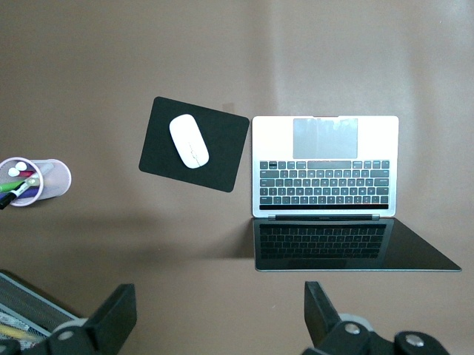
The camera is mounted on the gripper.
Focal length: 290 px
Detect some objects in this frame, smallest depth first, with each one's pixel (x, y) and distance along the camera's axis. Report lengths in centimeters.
1. marker pen: [13, 171]; 49.4 cm
2. marker pen: [21, 166]; 49.8 cm
3. marker pen: [6, 187]; 51.0 cm
4. marker pen: [32, 180]; 51.9 cm
5. marker pen: [32, 191]; 54.0 cm
6. white mesh pen holder: [47, 178]; 55.5 cm
7. white computer mouse: [189, 143]; 58.7 cm
8. marker pen: [14, 333]; 59.4 cm
9. silver laptop: [340, 166]; 59.8 cm
10. black mouse pad: [224, 134]; 60.5 cm

